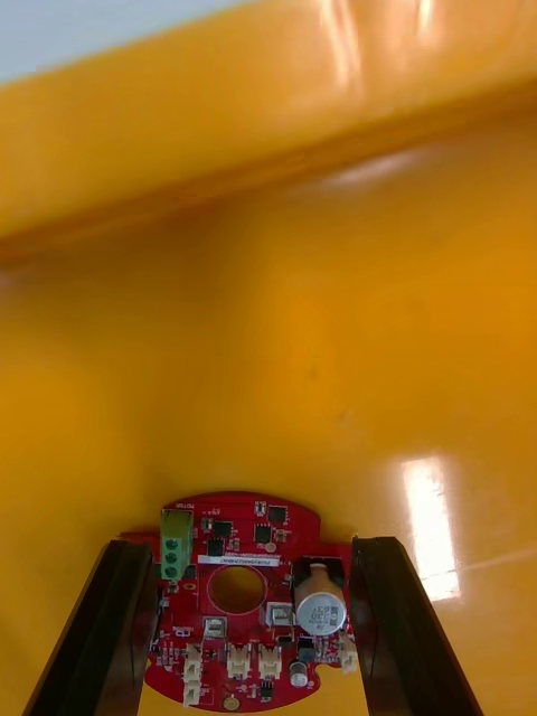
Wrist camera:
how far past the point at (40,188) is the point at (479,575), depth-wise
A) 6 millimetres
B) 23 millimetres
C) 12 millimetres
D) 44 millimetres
D) 44 millimetres
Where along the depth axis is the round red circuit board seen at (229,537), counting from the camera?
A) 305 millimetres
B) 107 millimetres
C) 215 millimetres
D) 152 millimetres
D) 152 millimetres
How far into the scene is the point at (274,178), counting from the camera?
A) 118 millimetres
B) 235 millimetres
A) 118 millimetres
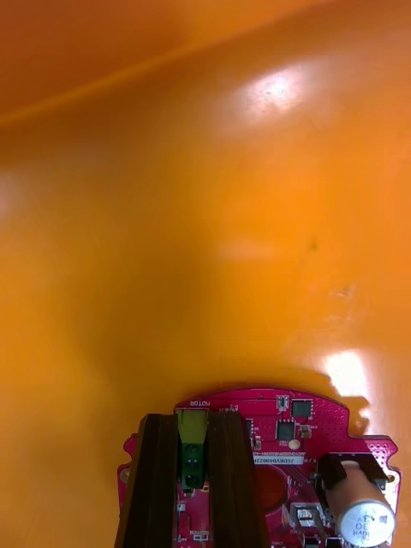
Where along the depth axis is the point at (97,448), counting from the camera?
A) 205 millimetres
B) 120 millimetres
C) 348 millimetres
B) 120 millimetres
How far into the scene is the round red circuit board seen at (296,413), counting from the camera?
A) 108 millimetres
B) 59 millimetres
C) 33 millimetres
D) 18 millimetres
A) 108 millimetres
